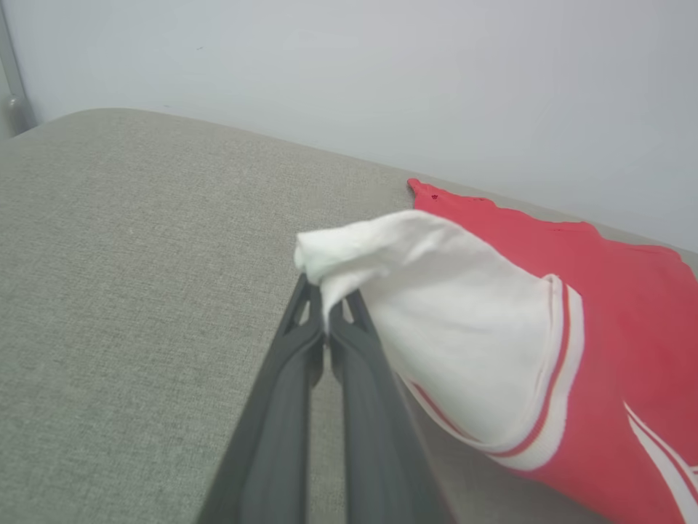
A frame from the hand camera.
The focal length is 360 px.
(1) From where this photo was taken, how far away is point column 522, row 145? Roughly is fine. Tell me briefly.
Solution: Somewhere near 0.63 m.
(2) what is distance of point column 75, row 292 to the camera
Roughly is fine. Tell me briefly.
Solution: About 0.22 m.
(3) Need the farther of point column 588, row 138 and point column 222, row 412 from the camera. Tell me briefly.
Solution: The more distant is point column 588, row 138.
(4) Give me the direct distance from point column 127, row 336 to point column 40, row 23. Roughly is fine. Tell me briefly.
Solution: ~0.69 m
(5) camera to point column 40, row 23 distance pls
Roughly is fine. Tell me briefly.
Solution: 0.55 m from the camera.
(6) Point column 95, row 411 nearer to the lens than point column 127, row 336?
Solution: yes
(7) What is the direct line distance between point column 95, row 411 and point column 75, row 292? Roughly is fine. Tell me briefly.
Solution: 0.08 m
